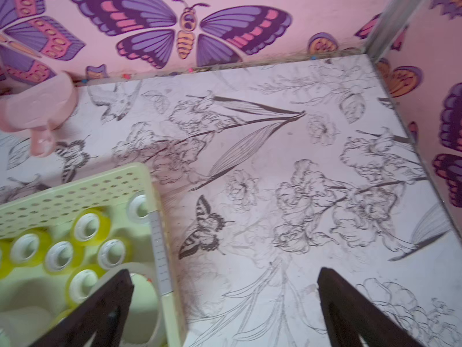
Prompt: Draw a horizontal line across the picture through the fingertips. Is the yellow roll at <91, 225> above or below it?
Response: above

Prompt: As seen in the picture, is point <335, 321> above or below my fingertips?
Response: below

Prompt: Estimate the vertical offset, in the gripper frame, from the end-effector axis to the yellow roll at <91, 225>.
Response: down: 11.8 cm

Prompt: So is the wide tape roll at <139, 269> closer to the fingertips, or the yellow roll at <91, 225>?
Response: the wide tape roll

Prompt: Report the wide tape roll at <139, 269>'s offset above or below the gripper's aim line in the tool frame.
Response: down: 11.5 cm

